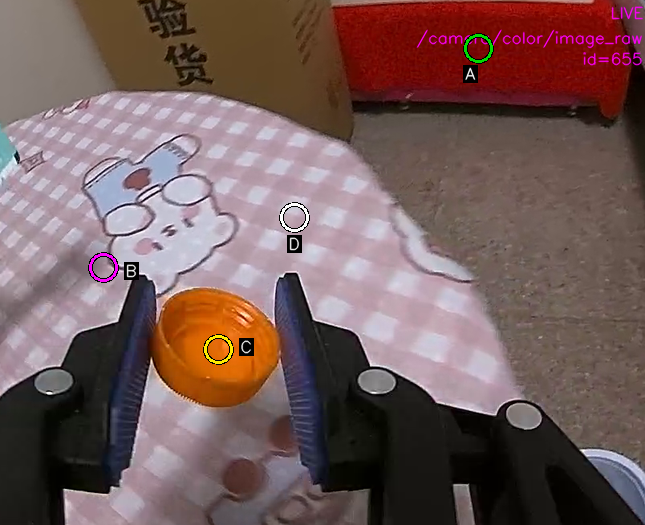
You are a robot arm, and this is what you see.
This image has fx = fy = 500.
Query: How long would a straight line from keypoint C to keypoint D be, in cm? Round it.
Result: approximately 15 cm
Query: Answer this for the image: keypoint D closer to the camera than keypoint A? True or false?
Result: true
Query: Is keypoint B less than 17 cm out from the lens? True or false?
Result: false
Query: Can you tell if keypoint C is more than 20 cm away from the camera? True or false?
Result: false
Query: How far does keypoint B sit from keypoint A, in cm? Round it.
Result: approximately 112 cm
